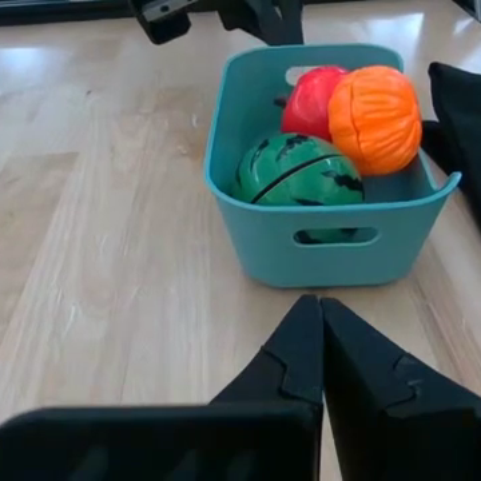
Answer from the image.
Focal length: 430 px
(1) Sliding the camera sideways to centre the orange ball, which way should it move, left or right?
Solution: right
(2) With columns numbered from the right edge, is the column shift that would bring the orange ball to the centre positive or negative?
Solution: positive
